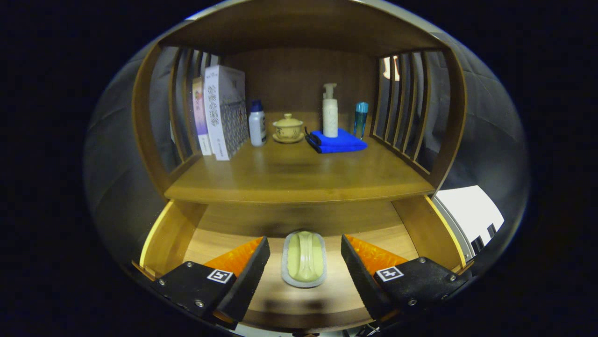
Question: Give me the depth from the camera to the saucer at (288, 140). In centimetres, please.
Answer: roughly 38.8 centimetres

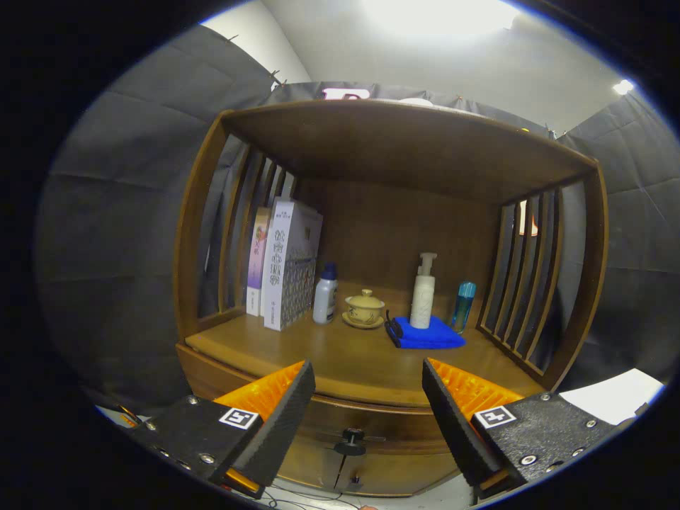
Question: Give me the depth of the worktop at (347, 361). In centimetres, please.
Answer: roughly 30.1 centimetres

